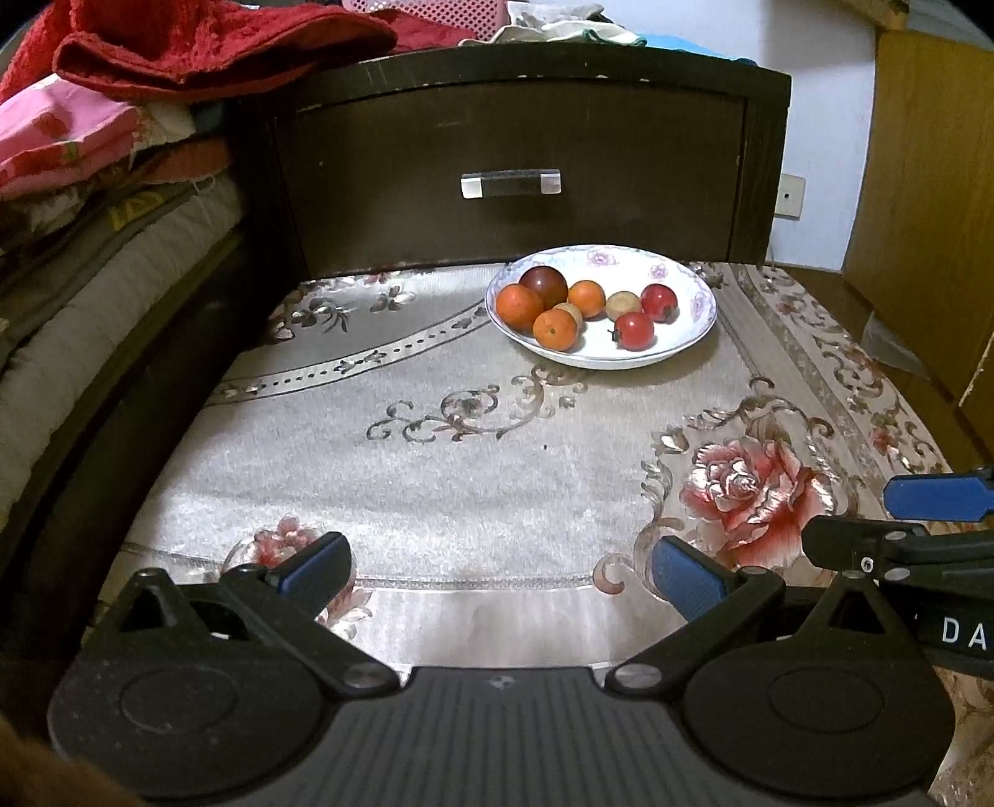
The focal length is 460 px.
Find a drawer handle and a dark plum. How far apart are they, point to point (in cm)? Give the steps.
Drawer handle: at (510, 184), depth ≈ 36.8 cm
Dark plum: at (543, 285), depth ≈ 34.3 cm
Offset across the image ≈ 10.9 cm
Depth offset = 36.8 - 34.3 = 2.5 cm
Distance = √(offset across the image² + depth offset²) = √(10.9² + 2.5²) = 11.2 cm
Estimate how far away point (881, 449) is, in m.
0.236
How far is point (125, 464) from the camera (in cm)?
24.5
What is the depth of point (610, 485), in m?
0.251
